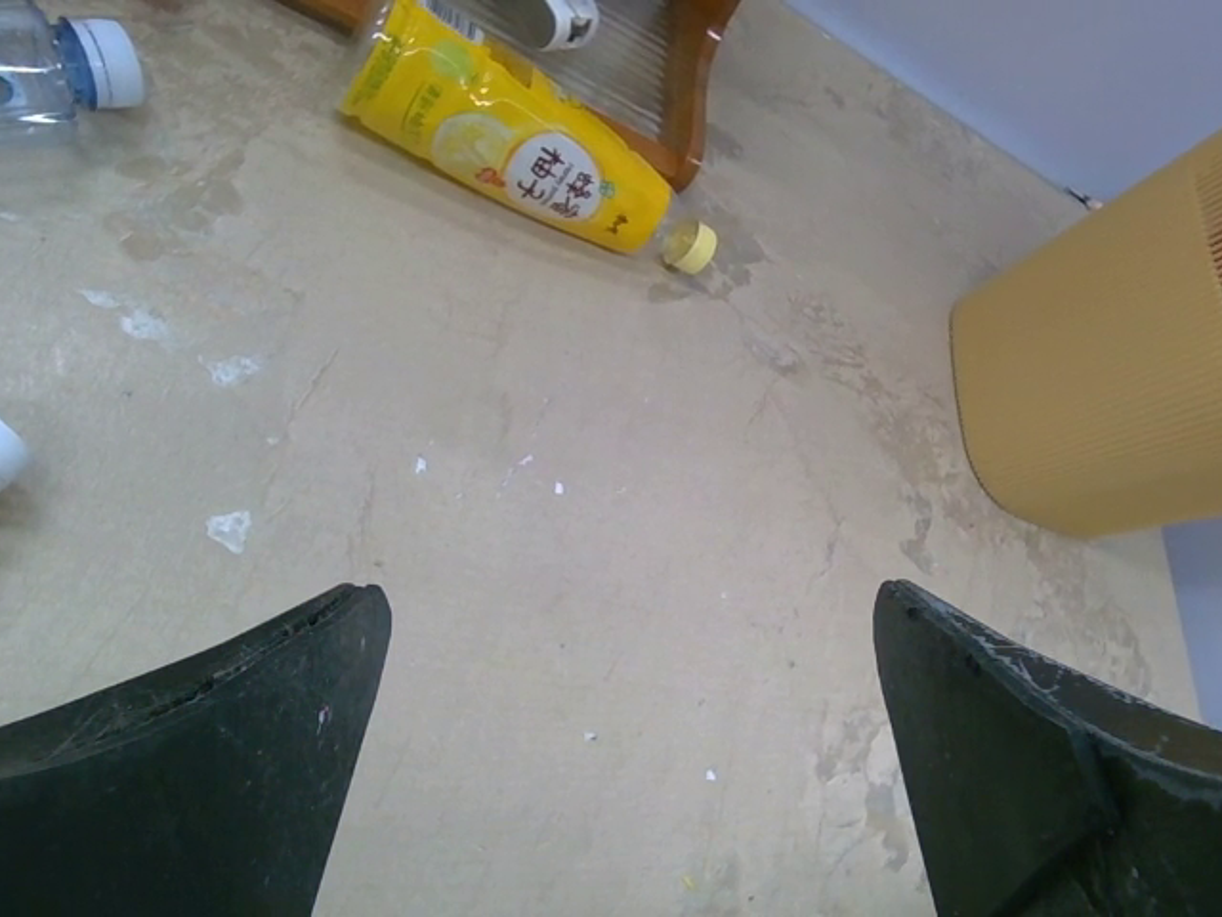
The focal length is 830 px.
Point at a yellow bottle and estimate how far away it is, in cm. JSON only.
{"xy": [451, 96], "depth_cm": 38.1}
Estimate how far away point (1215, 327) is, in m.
0.477
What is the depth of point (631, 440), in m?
0.454
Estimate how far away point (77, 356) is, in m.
0.316
